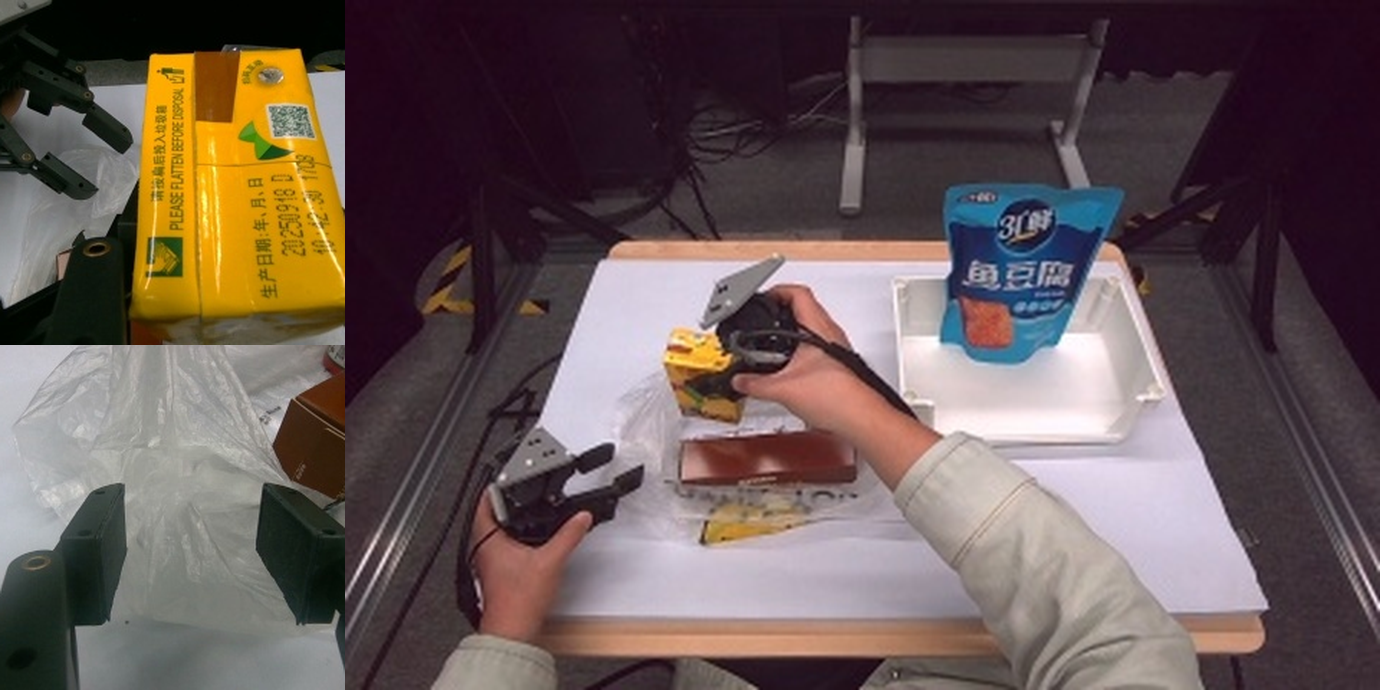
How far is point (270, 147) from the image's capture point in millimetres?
77

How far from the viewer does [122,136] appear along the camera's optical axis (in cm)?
23.1

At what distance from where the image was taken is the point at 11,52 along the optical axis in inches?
8.29

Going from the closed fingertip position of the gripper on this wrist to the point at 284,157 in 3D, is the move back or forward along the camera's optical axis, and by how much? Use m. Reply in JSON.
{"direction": "back", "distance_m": 0.037}

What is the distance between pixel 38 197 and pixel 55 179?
0.244 ft

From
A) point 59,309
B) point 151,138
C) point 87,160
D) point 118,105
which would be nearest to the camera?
point 59,309

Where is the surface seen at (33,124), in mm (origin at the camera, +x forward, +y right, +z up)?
(311, -133, 46)

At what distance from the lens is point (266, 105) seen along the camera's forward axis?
83 millimetres

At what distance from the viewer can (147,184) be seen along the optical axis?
0.08 m

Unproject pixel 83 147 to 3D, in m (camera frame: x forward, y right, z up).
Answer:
(0.295, -0.081, 0.023)

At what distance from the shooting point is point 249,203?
70 millimetres

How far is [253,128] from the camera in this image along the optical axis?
0.263 feet

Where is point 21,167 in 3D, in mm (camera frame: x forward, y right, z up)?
(196, -91, 3)

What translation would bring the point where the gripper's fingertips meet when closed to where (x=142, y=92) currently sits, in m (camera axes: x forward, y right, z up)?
(0.223, -0.048, 0.091)

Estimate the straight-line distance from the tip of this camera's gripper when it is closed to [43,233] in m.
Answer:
0.18

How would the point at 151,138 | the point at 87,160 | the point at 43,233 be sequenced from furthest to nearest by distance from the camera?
the point at 87,160, the point at 43,233, the point at 151,138

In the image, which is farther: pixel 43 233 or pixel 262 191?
pixel 43 233

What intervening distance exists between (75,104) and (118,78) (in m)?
1.04

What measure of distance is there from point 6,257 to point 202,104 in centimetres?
21.5

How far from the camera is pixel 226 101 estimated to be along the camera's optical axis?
85 mm

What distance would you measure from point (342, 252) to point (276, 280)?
0.61 inches

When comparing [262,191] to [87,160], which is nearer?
[262,191]

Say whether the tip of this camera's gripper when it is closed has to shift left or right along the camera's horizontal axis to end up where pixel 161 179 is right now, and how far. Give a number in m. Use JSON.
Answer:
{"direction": "left", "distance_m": 0.020}

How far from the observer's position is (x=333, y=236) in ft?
0.21

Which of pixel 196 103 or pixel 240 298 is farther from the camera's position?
pixel 196 103
